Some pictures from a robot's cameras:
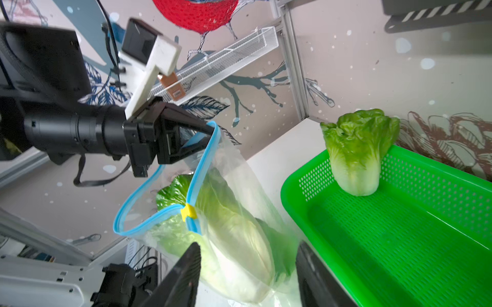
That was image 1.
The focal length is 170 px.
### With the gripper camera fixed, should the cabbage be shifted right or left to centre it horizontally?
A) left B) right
A) left

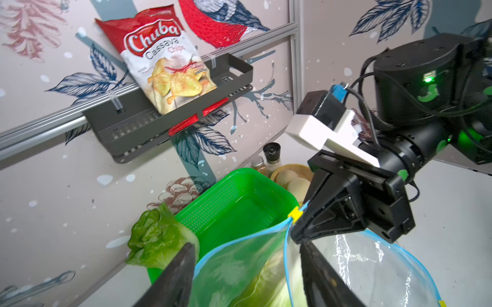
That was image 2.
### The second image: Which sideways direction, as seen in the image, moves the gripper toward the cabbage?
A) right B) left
B) left

